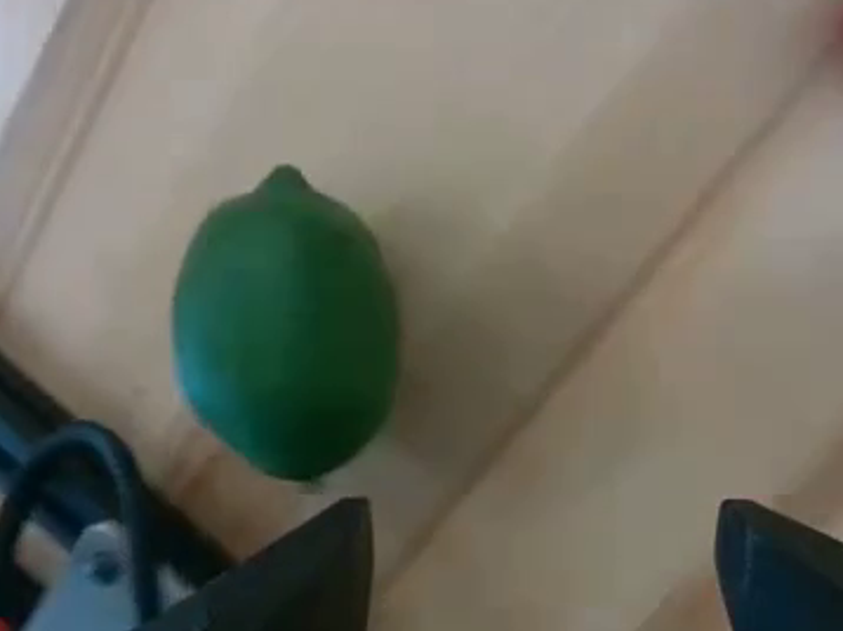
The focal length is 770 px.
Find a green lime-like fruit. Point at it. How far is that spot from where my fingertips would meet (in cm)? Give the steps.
Where the fingertips would meet: at (548, 530), depth ≈ 11.0 cm
Green lime-like fruit: at (286, 307), depth ≈ 15.2 cm
Forward = object depth - fingertip depth = 15.2 - 11.0 = 4.2 cm
Right of the fingertips ≈ -4.8 cm
Down from the fingertips ≈ -3.7 cm
Straight-line distance = √(forward² + right² + down²) = √(4.2² + (-4.8)² + (-3.7)²) = 7.4 cm
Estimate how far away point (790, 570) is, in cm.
8.4
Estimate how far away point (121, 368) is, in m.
0.219
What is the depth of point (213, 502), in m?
0.220
